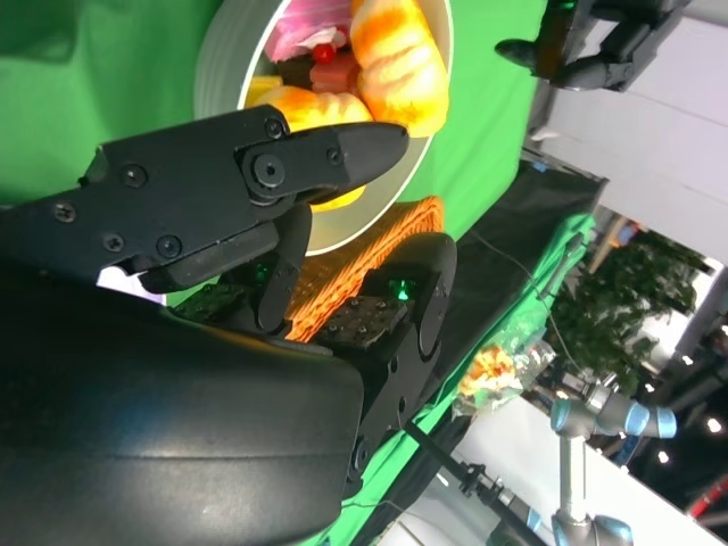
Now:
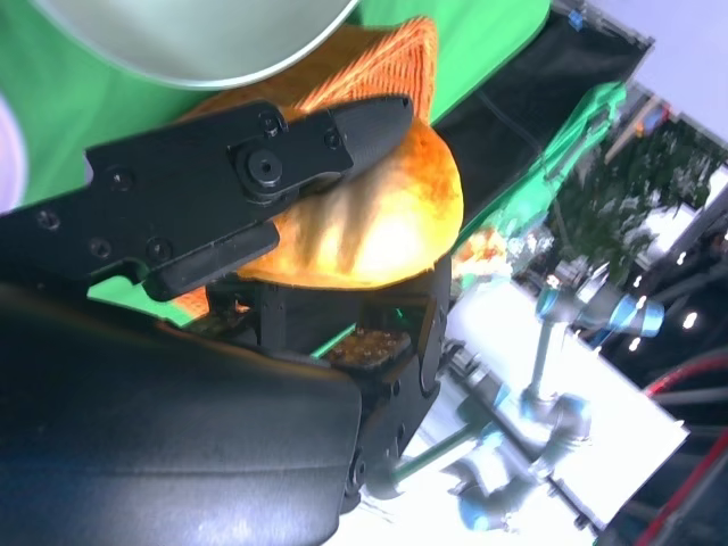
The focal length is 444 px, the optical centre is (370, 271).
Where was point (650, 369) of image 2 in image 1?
[685, 487]
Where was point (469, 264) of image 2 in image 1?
[479, 382]
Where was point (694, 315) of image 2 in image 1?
[715, 423]
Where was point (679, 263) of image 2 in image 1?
[687, 368]
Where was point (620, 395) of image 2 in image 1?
[661, 516]
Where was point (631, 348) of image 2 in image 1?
[660, 464]
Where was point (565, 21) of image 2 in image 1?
[532, 169]
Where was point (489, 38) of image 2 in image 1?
[476, 194]
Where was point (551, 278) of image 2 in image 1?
[559, 392]
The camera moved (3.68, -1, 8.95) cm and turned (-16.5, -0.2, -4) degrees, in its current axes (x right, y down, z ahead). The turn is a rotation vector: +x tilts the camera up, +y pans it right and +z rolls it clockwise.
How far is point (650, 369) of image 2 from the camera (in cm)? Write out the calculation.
Match in image 1: (685, 487)
Lens distortion: small
Corrected for the turn = (685, 487) rotated by (16.5, 0.2, 4) degrees = (647, 364)
Parallax in y = 364 - 369 = -5 px, too small to triangulate
Estimated depth ≈ 533.6 cm
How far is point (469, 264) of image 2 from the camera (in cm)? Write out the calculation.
Match in image 1: (479, 382)
Lens distortion: small
Corrected for the turn = (479, 382) rotated by (16.5, 0.2, 4) degrees = (474, 259)
Parallax in x = 474 - 469 = 5 px, too small to triangulate
Estimated depth ≈ 96.4 cm
